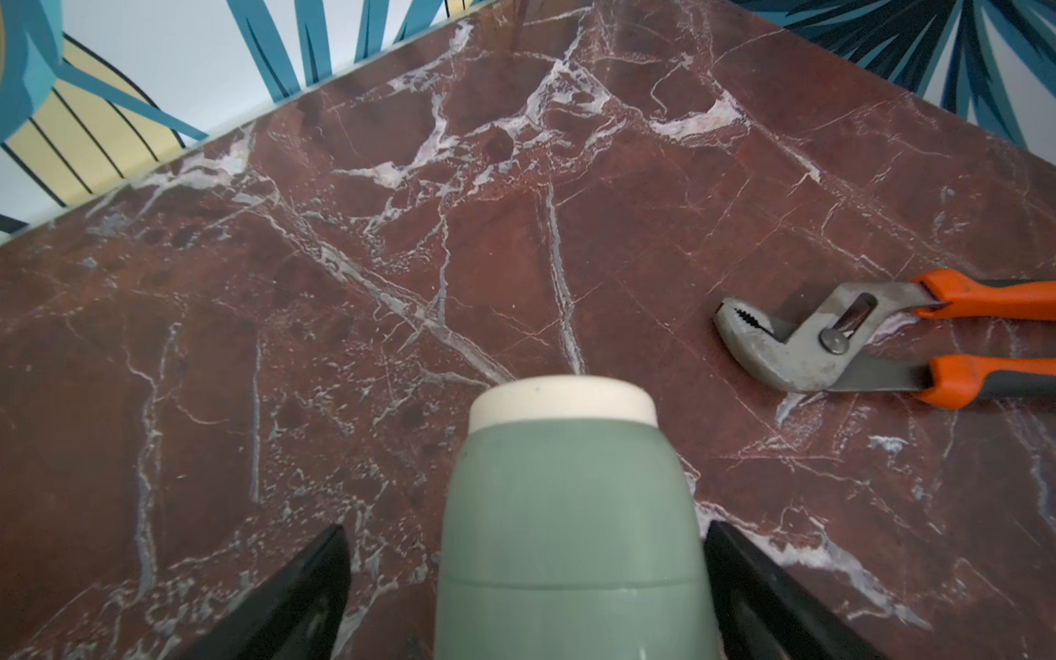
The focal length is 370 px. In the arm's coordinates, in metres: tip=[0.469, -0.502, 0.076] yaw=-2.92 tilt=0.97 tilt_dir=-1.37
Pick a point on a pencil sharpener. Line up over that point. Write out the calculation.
Pencil sharpener: at (572, 514)
Spot straight below the gripper: (527, 536)
Offset right in the picture ≈ 0.007 m
Offset up in the picture ≈ 0.003 m
Picture right, in the arm's axes = (cos(yaw), sin(yaw)) = (cos(-2.92), sin(-2.92)) = (-0.976, -0.220)
Picture up, in the arm's axes = (-sin(yaw), cos(yaw)) = (0.220, -0.976)
Move = offset right · picture right + offset up · picture up = 0.007 · (-0.976, -0.220) + 0.003 · (0.220, -0.976) = (-0.006, -0.004) m
Goal = tip + move = (0.469, -0.502) + (-0.006, -0.004) = (0.463, -0.506) m
Distance to move = √((-0.006)² + (-0.004)²) = 0.007 m
Already lined up (within 0.02 m)? 0.007 < 0.02, so yes
